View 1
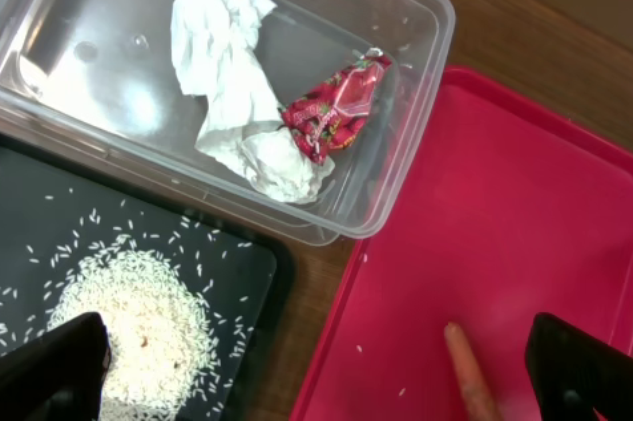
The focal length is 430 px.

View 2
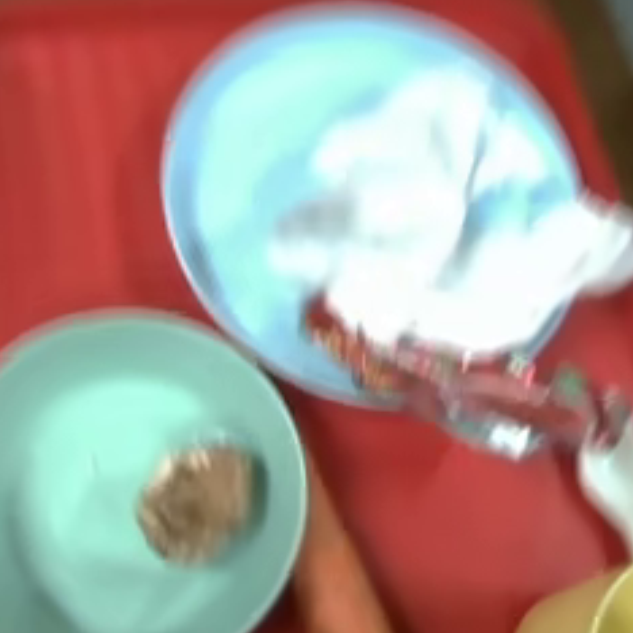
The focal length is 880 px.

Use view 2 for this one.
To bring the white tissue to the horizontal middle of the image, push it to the left.
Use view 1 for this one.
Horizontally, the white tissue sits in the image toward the left.
